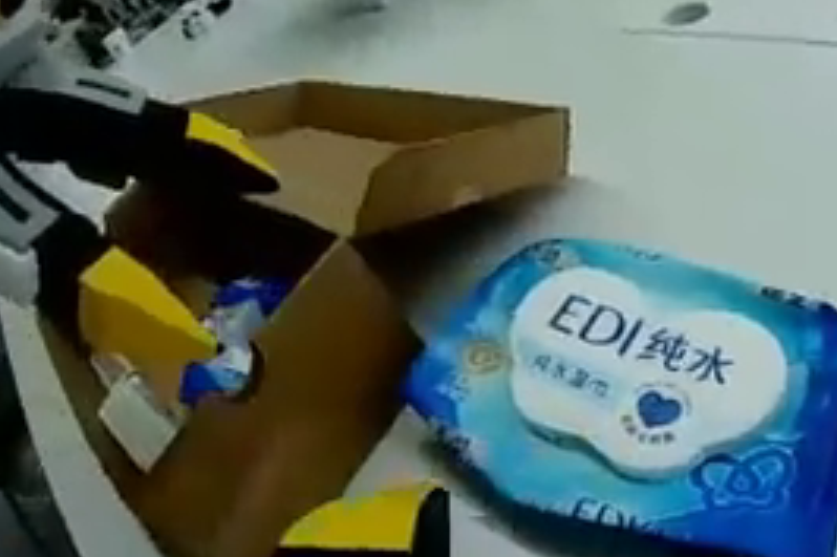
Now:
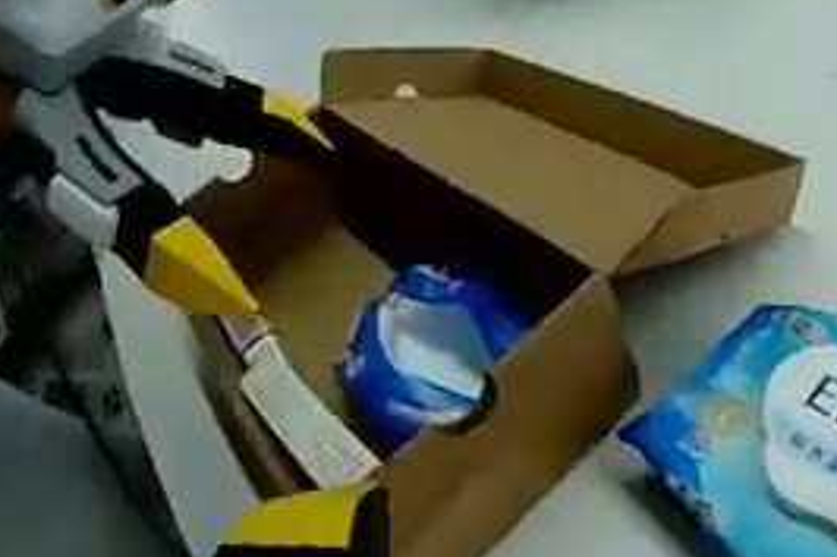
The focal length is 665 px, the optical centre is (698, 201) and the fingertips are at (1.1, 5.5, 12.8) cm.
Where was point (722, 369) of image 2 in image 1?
[480, 312]
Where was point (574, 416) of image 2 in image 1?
[367, 382]
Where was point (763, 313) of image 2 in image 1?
[521, 253]
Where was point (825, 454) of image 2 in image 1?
[569, 371]
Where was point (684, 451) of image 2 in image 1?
[444, 393]
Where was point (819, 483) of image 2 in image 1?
[563, 400]
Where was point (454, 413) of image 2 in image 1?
[236, 387]
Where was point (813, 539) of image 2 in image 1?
[569, 459]
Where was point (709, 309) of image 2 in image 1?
[482, 263]
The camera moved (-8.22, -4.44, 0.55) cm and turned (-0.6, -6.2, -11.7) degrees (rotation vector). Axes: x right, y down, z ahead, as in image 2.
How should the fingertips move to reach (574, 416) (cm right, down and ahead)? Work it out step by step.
Same point in image 1: (367, 382)
Lens distortion: too large to triangulate
Depth ≈ 27.3 cm
Right of the camera ≈ -5.4 cm
Down from the camera ≈ 9.3 cm
Offset = (right, down, depth) - fingertips = (-5.4, 9.3, 27.3) - (1.1, 5.5, 12.8) = (-6.5, 3.8, 14.5) cm
Would closing now pinch that exact spot? no
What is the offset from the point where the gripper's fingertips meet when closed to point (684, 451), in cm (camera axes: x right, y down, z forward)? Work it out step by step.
Same point in image 1: (444, 393)
Lens distortion: too large to triangulate
Depth ≈ 25.1 cm
Right of the camera ≈ -0.6 cm
Down from the camera ≈ 9.9 cm
Offset = (right, down, depth) - fingertips = (-0.6, 9.9, 25.1) - (1.1, 5.5, 12.8) = (-1.7, 4.4, 12.3) cm
Would closing now pinch that exact spot? no
